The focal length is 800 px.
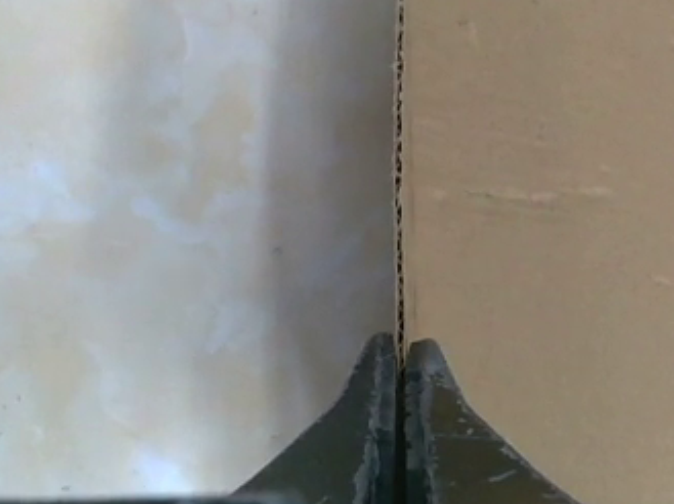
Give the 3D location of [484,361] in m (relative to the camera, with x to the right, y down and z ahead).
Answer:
(0.038, 0.028, 0.201)

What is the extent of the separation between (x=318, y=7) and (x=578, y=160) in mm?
87

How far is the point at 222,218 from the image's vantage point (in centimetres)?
21.4

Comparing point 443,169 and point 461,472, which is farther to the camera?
point 443,169

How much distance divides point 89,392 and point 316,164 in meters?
0.083

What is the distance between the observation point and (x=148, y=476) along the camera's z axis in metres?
0.208

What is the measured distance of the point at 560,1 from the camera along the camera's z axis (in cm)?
23.8

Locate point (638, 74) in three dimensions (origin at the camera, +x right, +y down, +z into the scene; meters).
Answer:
(0.095, -0.056, 0.245)

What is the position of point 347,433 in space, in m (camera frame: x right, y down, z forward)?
(0.001, 0.023, 0.100)

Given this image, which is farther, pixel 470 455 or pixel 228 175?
pixel 228 175

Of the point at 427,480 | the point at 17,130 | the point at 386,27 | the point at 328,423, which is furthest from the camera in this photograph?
the point at 386,27

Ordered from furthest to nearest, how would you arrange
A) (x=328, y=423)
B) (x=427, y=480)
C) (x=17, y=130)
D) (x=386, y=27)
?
(x=386, y=27) > (x=17, y=130) > (x=328, y=423) > (x=427, y=480)

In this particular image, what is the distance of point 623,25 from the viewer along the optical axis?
9.70 inches

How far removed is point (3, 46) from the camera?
0.198 meters

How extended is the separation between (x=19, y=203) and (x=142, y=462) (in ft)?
0.232

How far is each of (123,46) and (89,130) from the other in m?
0.023

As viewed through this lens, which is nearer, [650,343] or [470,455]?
[470,455]

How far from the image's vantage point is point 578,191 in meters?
0.228

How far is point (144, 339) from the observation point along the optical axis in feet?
0.682

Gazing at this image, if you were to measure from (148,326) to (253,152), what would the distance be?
53 mm

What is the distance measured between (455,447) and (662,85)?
0.195 metres

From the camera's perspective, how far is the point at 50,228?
0.201 metres

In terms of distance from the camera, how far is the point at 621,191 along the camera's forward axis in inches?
9.24
